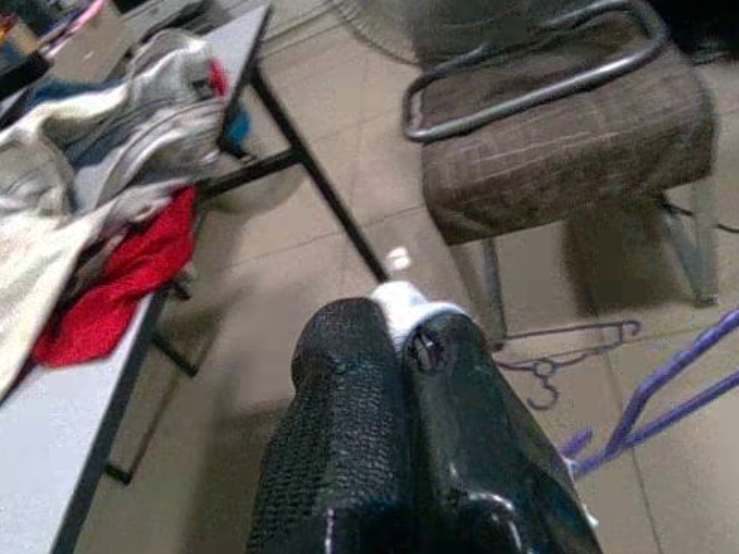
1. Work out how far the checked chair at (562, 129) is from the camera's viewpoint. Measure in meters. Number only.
0.87
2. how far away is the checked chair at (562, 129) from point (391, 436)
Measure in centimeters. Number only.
87
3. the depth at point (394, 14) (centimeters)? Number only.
93
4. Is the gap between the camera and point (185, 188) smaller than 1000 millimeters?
Yes
